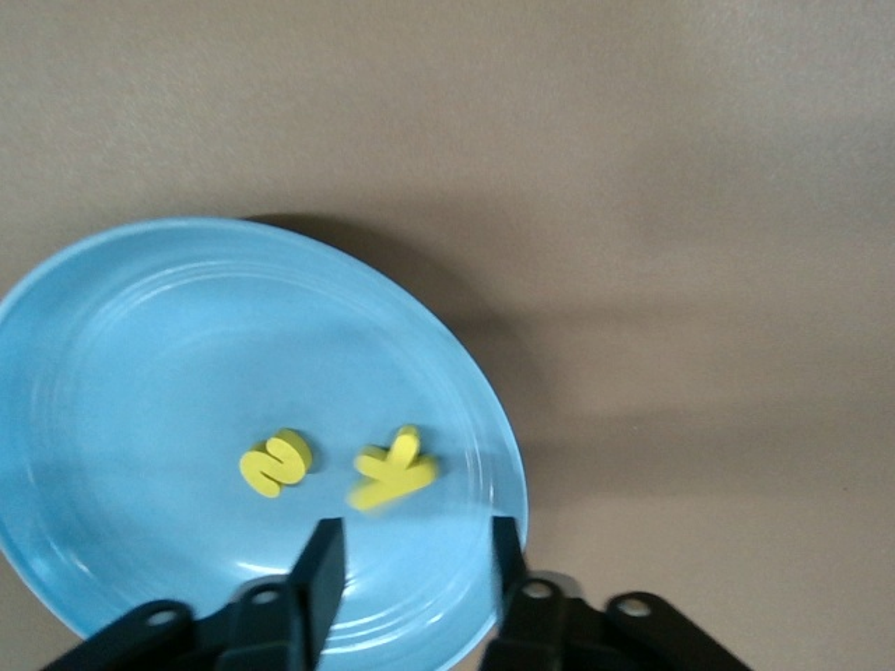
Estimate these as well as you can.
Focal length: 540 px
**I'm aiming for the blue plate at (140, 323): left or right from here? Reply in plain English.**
Left!

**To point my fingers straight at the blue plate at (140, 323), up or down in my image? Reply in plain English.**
It's up.

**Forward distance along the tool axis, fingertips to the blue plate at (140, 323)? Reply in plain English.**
2.7 cm ahead.

